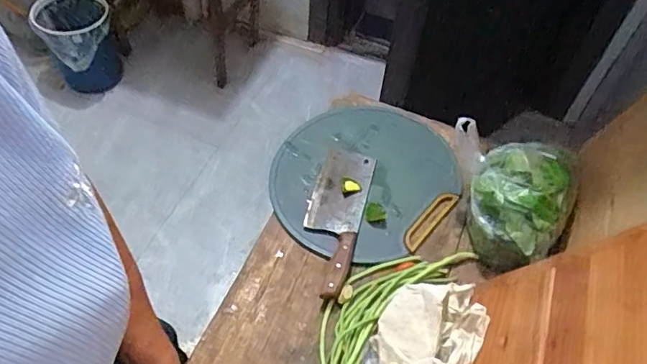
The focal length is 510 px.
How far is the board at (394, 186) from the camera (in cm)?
94.4
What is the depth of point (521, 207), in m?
0.763
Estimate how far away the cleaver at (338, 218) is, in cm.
87.9
